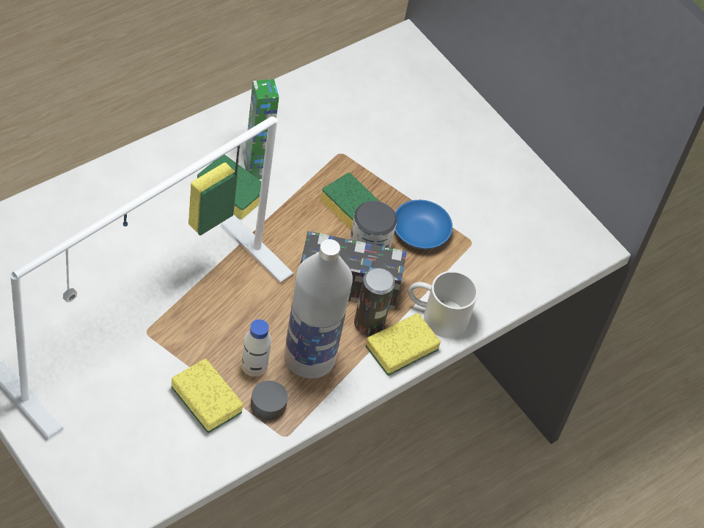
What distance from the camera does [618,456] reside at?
3.449 meters

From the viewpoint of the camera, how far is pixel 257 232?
2748 mm

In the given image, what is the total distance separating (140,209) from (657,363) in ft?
4.457

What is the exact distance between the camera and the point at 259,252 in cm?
278.5

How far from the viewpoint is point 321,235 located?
2.726m

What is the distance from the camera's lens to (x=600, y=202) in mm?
2909

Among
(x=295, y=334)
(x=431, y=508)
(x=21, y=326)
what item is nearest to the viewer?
(x=21, y=326)

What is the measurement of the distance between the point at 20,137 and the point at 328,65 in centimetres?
100.5

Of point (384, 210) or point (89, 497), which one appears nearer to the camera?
point (89, 497)

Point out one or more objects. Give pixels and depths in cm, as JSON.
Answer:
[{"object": "bottle", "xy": [257, 349], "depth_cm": 258.4}, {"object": "can", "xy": [374, 301], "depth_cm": 263.8}]

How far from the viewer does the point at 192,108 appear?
152.71 inches

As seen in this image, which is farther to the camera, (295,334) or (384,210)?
(384,210)

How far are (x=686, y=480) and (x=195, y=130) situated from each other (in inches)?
52.26

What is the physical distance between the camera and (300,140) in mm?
2962

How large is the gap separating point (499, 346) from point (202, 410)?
104.5cm

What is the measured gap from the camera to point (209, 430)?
2570mm

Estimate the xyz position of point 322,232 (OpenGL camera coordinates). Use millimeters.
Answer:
(-53, 57, -2843)

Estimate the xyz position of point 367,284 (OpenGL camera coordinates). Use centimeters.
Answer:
(2.6, -3.4, -262.3)
